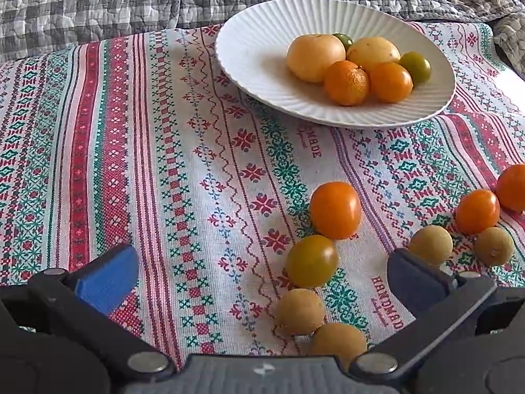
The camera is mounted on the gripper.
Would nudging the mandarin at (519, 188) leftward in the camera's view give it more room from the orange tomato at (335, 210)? no
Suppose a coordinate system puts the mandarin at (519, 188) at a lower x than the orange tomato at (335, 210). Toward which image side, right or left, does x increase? left
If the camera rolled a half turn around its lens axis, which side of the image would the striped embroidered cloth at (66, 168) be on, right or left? right
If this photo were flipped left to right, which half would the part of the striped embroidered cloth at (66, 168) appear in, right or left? right
